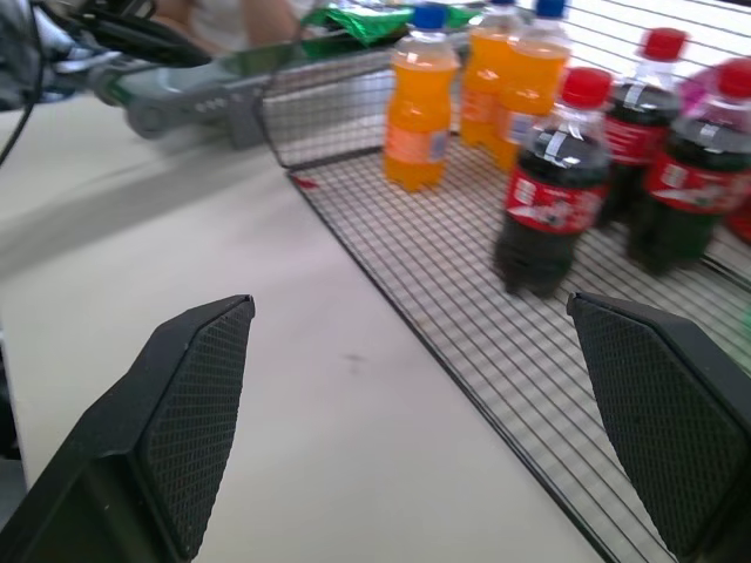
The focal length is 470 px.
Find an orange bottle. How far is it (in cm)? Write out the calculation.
Position in the image: (426, 61)
Edges: (393, 95), (451, 100)
Size in pixels = sqrt((451 - 393)^2 + (100 - 95)^2) = 58 px
True size ≈ 5.0 cm
Distance = focal length * true size / size in pixels = 470 * 5.0 / 58 = 40.5 cm
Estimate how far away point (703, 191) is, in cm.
31.4
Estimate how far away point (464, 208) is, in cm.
43.9
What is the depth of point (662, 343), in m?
0.07
